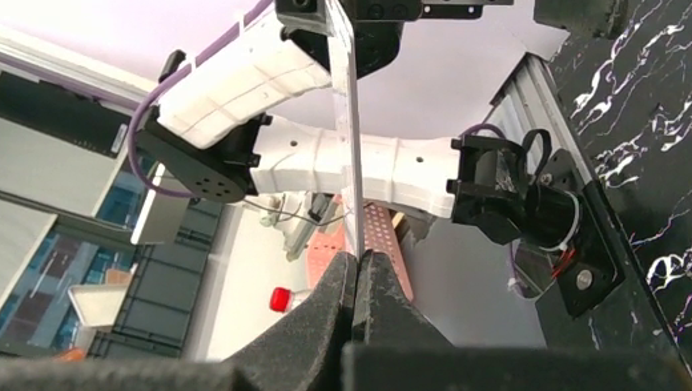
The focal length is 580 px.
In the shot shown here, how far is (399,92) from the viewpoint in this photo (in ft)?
2.78

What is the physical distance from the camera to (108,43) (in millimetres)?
793

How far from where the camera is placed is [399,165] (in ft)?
1.77

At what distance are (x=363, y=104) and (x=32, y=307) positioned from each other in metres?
2.53

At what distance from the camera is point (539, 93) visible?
0.75m

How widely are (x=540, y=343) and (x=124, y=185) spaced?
319.2 cm

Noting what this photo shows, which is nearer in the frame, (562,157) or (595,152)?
(595,152)

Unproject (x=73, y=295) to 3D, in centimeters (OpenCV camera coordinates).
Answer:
(-111.0, 41.2, 245.3)

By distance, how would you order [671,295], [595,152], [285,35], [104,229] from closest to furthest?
[285,35] → [671,295] → [595,152] → [104,229]

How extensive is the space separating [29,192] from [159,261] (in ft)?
3.21

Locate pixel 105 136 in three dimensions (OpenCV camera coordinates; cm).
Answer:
(-39.8, -9.9, 99.2)

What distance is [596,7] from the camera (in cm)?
17.5

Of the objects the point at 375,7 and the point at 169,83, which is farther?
the point at 169,83

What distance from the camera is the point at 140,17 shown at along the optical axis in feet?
2.51

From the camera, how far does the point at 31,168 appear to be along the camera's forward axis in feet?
10.65

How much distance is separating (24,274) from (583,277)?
295.7cm

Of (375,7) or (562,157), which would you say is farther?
(562,157)

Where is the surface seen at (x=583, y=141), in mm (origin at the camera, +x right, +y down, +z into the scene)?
(262, -59, 615)

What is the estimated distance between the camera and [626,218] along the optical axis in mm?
513

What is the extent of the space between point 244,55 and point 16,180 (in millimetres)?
3200

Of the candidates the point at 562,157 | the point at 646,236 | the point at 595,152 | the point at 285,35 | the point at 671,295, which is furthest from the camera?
the point at 562,157

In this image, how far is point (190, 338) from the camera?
252.6 centimetres

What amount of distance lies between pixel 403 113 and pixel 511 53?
0.18 m
